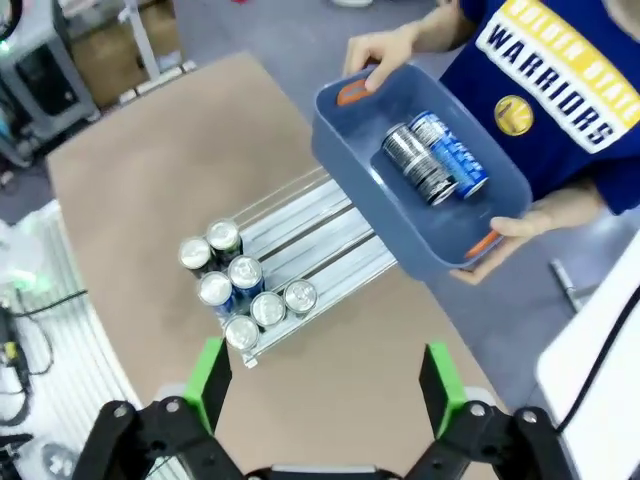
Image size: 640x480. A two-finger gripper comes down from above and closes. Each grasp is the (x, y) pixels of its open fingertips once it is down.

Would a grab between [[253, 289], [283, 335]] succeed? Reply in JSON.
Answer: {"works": false, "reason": "blocked"}

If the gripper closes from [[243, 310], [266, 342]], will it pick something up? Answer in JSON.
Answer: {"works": true}

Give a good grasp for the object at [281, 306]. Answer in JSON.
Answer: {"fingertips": [[278, 332], [280, 286]]}

